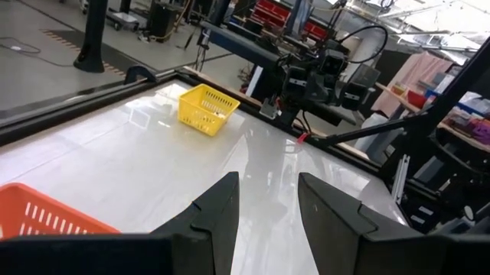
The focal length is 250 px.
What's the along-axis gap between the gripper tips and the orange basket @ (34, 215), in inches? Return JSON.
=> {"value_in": 3.5}
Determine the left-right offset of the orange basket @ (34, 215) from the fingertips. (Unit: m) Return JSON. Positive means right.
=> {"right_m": -0.203}
